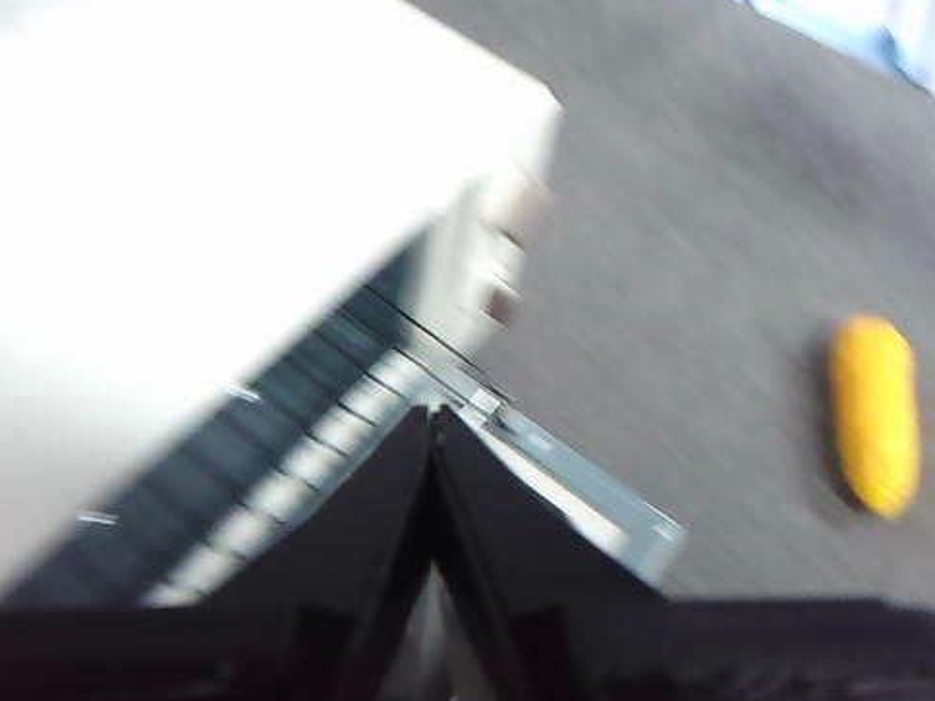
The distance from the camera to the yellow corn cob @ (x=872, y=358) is 56.4 cm.
